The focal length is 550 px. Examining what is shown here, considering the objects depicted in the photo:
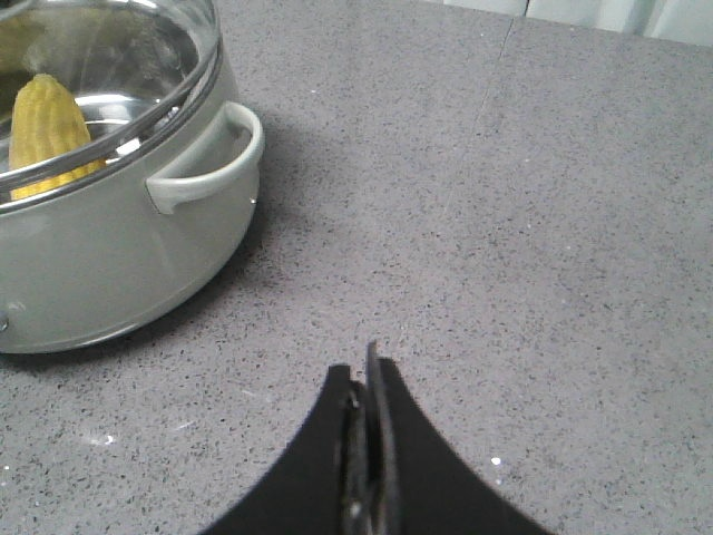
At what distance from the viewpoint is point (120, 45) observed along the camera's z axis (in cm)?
40.3

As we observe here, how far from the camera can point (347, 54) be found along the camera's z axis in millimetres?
563

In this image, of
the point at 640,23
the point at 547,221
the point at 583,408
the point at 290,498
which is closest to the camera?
the point at 290,498

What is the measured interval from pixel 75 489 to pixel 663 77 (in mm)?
585

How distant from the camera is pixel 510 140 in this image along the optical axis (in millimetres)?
475

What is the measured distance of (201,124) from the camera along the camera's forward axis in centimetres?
29.2

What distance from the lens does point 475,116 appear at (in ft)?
1.631

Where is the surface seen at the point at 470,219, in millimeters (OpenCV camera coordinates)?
(90, -27, 418)

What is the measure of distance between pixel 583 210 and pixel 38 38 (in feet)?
1.379

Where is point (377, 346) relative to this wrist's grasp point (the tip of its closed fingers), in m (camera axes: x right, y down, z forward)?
(0.012, 0.026, 0.233)

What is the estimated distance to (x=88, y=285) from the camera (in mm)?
291

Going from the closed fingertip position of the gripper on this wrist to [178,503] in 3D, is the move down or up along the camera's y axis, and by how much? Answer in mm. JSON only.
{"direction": "down", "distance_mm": 99}

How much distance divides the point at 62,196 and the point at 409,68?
15.08 inches

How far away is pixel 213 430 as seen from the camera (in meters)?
0.316

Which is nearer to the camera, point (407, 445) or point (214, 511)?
point (407, 445)

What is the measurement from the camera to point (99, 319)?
311 millimetres

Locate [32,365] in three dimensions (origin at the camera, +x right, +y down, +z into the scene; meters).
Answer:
(-0.199, 0.068, 0.344)

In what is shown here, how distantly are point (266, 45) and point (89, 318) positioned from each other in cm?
37.3

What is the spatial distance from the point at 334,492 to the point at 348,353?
278mm

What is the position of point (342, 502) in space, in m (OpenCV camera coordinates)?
(-0.001, 0.031, 0.069)

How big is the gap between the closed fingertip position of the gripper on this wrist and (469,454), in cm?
21.5

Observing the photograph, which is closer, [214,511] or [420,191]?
[214,511]

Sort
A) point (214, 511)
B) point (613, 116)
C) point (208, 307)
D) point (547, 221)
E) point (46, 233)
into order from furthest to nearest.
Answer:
point (613, 116)
point (547, 221)
point (208, 307)
point (214, 511)
point (46, 233)

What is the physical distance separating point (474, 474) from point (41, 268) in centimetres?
26.1

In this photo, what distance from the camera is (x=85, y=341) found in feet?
1.054

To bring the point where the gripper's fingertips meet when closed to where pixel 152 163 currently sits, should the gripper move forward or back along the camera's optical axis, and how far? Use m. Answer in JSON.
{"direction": "forward", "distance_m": 0.155}

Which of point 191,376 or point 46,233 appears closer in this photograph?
point 46,233
